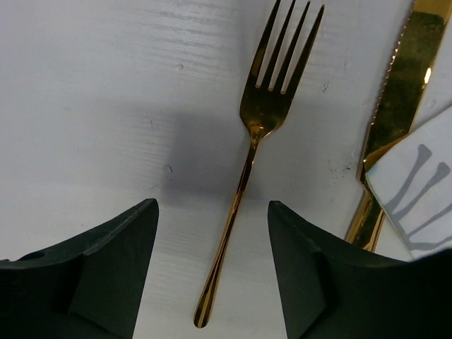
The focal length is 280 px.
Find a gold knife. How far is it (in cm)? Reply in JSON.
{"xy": [412, 63], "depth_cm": 12.0}
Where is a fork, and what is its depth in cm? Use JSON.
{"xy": [265, 105], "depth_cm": 13.2}
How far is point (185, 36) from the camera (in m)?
0.122
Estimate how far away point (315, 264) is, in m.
0.075
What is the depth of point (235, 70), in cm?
12.7
